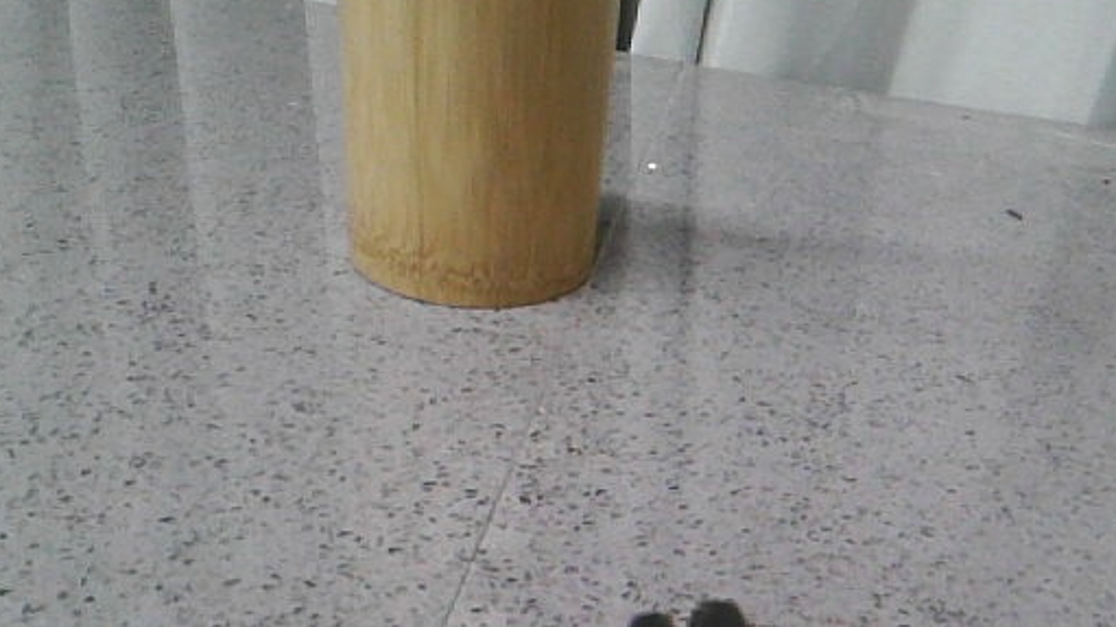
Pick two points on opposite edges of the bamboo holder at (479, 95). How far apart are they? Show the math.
Physical size ~ 7.7 cm
Opposite edges: (343, 102), (610, 102)
Apparent size = 610 - 343 = 267 px
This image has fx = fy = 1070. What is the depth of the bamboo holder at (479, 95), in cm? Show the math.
Distance = focal length * physical size / apparent size = 1070 * 7.7 / 267 = 30.9 cm
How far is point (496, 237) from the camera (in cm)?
31.8
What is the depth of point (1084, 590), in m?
0.247
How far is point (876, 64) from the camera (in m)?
0.677
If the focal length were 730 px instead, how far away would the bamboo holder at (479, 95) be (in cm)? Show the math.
Distance = focal length * physical size / apparent size = 730 * 7.7 / 267 = 21.1 cm
